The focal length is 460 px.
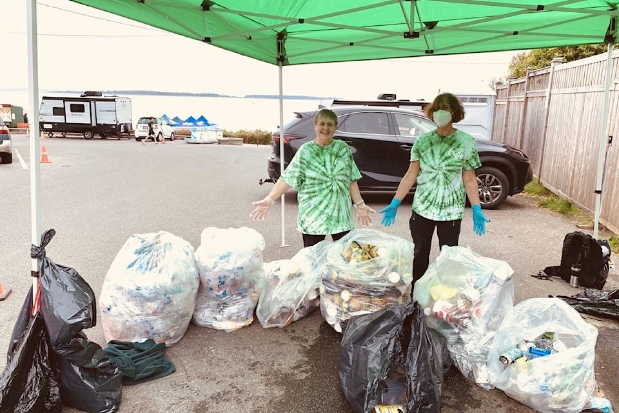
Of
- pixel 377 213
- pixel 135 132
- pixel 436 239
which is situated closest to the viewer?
pixel 436 239

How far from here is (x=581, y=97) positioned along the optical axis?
300 inches

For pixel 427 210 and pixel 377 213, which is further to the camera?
pixel 377 213

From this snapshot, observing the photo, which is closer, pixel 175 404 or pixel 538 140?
pixel 175 404

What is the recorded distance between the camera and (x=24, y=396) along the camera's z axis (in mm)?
2357

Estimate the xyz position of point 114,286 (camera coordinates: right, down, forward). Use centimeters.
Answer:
(-131, 54, 308)

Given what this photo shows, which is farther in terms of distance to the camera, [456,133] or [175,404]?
[456,133]

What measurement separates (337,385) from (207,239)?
4.84 ft

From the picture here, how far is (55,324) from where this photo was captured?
2.42 metres

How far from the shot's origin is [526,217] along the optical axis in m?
7.42

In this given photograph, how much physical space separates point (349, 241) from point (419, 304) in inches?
34.6

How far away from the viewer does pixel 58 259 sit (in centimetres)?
509

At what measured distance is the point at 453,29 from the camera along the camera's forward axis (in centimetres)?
390

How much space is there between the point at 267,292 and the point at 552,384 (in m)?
2.04

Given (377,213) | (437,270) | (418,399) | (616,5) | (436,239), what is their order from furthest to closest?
(377,213), (436,239), (616,5), (437,270), (418,399)

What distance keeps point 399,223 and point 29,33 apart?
5.49 metres

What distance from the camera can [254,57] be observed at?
200 inches

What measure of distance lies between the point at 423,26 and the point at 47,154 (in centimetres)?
1440

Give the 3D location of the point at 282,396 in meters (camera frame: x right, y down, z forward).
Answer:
(-0.16, 1.14, 2.75)

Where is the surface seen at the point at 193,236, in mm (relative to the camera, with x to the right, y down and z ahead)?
(-1561, 402, 6152)

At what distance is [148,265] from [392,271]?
1.68 meters

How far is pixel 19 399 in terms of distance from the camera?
2.33 m

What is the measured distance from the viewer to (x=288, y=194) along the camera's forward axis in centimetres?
918
